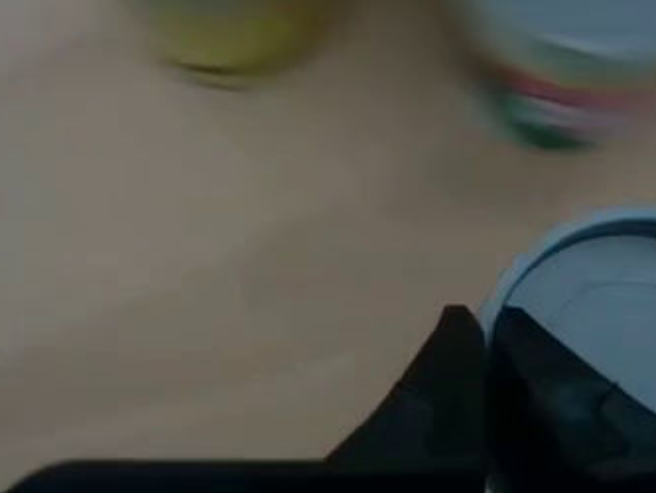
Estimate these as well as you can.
Of the spot at pixel 310,137 and the spot at pixel 615,101, is the latter farther from the camera? (Y/N) -> N
Is the spot at pixel 459,450 farther from the camera than the spot at pixel 219,46? (Y/N) -> N
Give me the depth of the spot at pixel 438,2. Round it. -> 19 cm
How far does the camera sit from the spot at pixel 591,399? Round it. -> 7 cm
How far is the spot at pixel 8,438 from me, looking through this camera? Round it. -> 19 cm
Judging from the image, how far is the spot at pixel 591,399 from the spot at pixel 8,438? Round it. -> 17 cm
what's the real distance the spot at pixel 219,46 to the spot at pixel 438,2
Round it. -> 7 cm
How far do you reckon the spot at pixel 310,137 is from the spot at pixel 459,450? Round it. -> 14 cm
